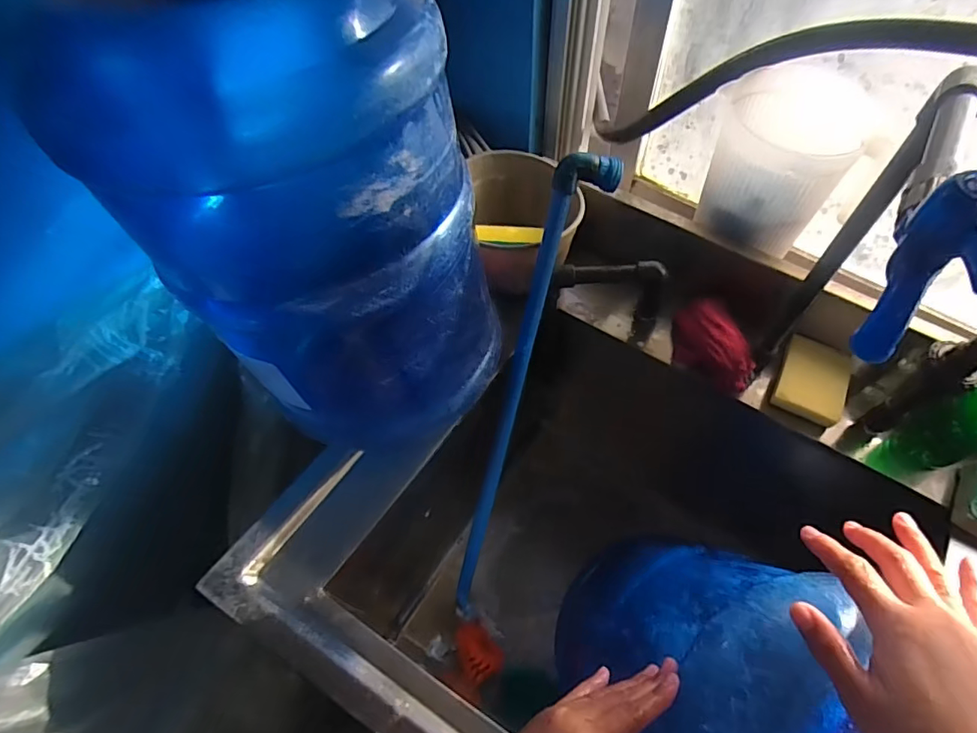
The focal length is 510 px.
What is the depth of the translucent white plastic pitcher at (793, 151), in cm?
57.8
